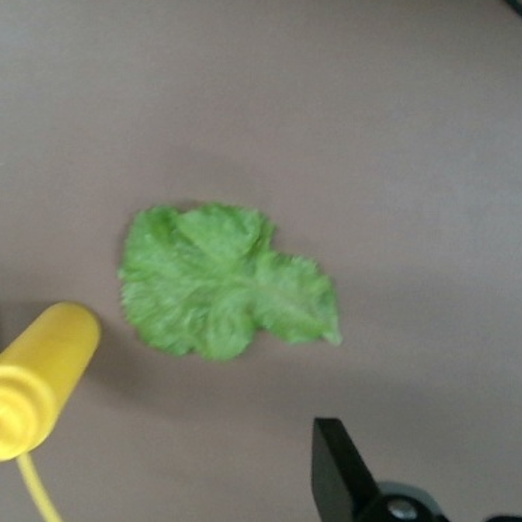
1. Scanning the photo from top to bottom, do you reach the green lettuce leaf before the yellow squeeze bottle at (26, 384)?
Yes.
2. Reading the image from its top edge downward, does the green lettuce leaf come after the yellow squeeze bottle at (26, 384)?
No.
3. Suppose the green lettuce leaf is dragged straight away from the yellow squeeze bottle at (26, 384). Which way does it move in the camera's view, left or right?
Right.
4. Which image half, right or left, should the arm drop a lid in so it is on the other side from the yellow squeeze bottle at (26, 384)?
Right.
